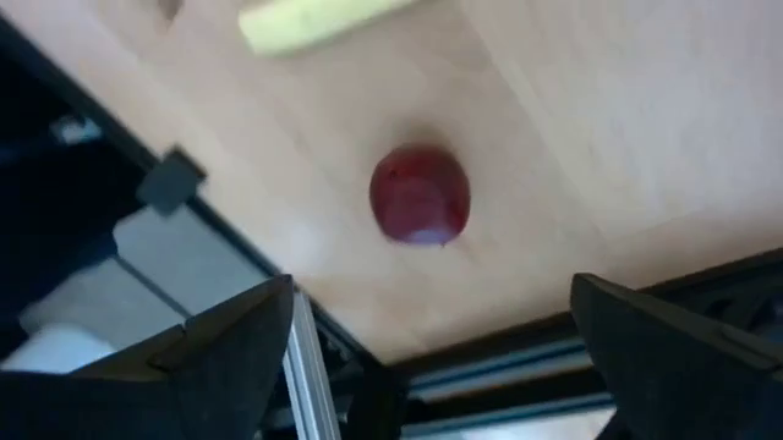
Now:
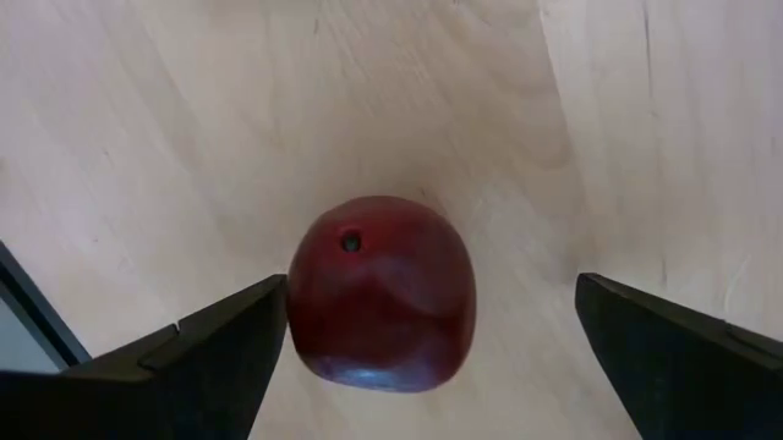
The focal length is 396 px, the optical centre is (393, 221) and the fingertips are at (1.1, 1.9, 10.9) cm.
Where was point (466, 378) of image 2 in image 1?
[487, 236]
